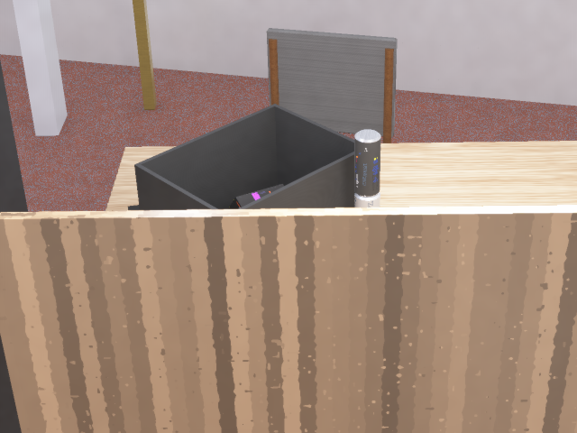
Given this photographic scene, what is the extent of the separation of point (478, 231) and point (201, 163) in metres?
0.92

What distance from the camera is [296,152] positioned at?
2.46m

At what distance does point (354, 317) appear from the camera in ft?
5.52

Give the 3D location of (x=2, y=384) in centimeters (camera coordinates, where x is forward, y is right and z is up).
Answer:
(264.5, -70.9, -41.6)

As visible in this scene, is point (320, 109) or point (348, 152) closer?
point (348, 152)

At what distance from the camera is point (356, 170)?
217.7cm

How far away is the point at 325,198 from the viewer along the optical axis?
2.24 metres

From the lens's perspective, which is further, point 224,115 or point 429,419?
point 224,115

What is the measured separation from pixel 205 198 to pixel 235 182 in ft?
0.30

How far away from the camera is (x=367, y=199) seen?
2198 mm

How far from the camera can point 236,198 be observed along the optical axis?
2.19m

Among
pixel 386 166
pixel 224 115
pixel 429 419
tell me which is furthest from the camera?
pixel 224 115

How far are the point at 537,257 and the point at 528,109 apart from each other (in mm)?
3282

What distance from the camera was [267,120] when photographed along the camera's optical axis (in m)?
2.46

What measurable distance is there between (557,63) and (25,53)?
230.2cm

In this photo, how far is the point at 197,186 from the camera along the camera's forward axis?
93.72 inches

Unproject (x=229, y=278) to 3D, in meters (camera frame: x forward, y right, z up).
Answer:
(1.646, -0.091, -0.095)

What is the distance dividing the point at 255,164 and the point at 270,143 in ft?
0.20

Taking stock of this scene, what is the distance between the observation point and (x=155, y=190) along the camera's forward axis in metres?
2.21

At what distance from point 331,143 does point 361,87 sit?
3.699ft

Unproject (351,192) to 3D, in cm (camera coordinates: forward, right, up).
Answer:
(229.3, 13.5, 5.1)

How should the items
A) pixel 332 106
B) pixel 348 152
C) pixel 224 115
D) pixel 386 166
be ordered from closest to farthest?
pixel 348 152
pixel 386 166
pixel 332 106
pixel 224 115
